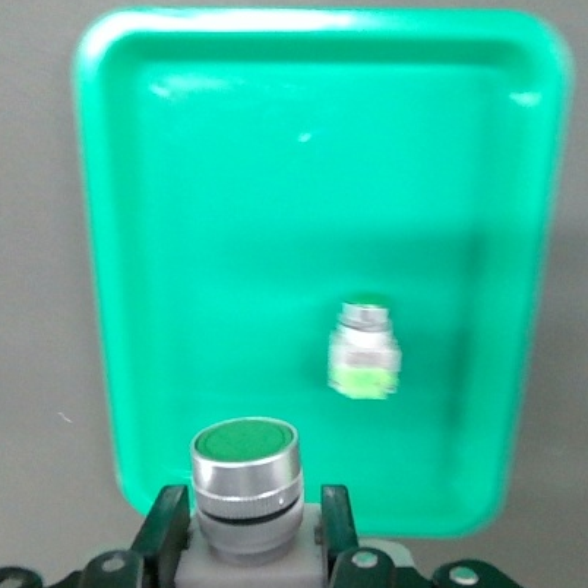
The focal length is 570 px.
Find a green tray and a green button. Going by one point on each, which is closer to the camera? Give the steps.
Green tray: at (288, 161), depth ~ 34.3 cm
Green button: at (243, 439), depth ~ 13.8 cm
Depths: 13.8 < 34.3
Closer to the camera: green button
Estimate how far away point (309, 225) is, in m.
0.355
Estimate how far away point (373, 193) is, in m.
0.347
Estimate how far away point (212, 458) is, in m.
0.133
